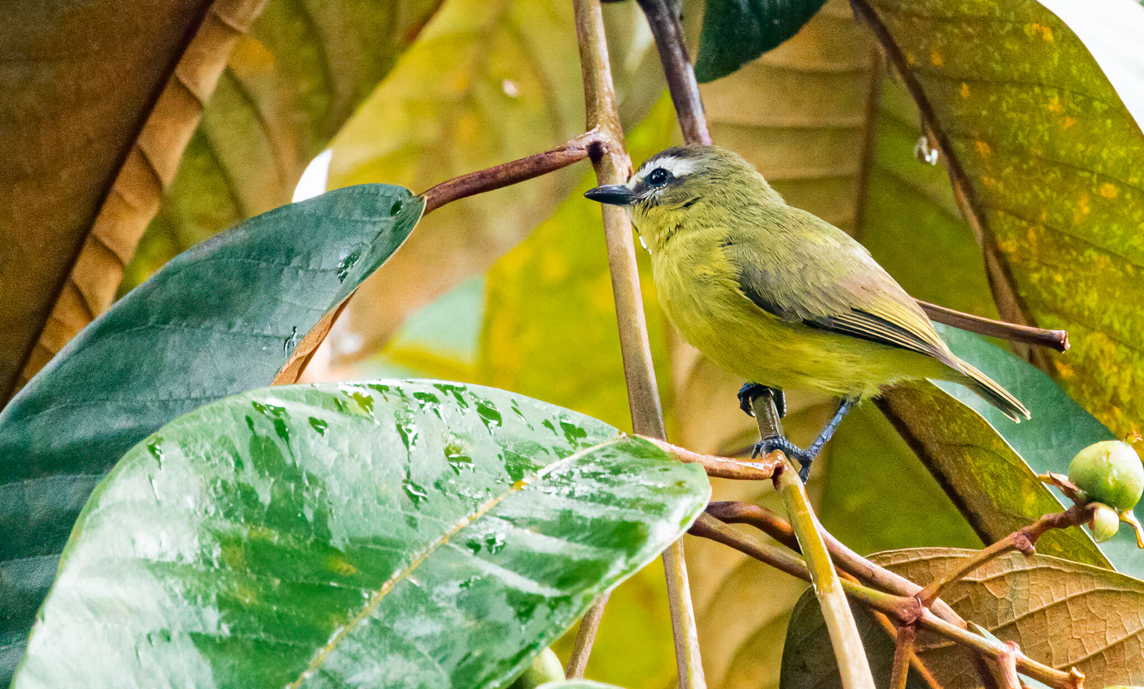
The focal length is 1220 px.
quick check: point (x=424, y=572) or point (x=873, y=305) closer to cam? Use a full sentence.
Between point (x=424, y=572) and point (x=873, y=305), the one more in the foreground is point (x=424, y=572).
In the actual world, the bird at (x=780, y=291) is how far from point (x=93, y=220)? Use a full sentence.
The vector from the bird at (x=780, y=291) to point (x=93, y=220) has a length of 14.5 cm.
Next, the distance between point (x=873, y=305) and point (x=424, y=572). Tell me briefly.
The distance separating point (x=873, y=305) and point (x=424, y=572) is roughly 15.3 cm.
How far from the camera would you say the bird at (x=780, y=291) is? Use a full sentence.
The bird at (x=780, y=291) appears at a camera distance of 26.9 cm.
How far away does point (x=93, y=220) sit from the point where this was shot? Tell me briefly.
The depth at point (x=93, y=220) is 24.6 cm.
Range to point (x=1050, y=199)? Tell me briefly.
Point (x=1050, y=199) has a depth from the camera of 26.4 cm.
